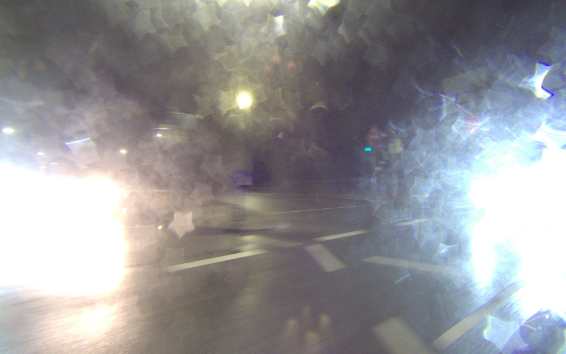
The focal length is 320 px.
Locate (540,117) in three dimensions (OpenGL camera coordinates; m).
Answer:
(30.13, 6.75, -37.07)

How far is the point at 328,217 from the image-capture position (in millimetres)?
9256

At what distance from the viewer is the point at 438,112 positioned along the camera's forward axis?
29658mm

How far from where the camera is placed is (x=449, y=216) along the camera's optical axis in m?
9.48

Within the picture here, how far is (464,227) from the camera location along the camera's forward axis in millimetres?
7913

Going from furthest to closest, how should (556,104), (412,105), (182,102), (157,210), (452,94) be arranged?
1. (556,104)
2. (412,105)
3. (182,102)
4. (452,94)
5. (157,210)

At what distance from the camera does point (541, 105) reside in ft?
130

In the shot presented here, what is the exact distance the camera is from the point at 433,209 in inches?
429

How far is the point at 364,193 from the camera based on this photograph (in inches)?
806

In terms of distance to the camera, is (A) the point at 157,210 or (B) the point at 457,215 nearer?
(B) the point at 457,215

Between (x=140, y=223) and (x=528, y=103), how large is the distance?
163ft

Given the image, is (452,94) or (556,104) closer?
(452,94)

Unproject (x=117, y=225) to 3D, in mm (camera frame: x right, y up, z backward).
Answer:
(-4463, -1261, -8463)

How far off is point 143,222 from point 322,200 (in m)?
8.19

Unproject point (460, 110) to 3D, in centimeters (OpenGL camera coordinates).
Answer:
(853, 308, -1517)

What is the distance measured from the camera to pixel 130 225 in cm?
837

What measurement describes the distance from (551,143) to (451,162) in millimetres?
14235

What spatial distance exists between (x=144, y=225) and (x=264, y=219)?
3226 mm

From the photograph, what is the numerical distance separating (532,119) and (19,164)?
9561cm

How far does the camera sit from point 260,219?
860cm

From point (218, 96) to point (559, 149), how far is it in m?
41.4

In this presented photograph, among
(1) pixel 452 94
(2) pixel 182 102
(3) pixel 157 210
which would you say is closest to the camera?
(3) pixel 157 210

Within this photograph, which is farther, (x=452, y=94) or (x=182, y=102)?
(x=182, y=102)
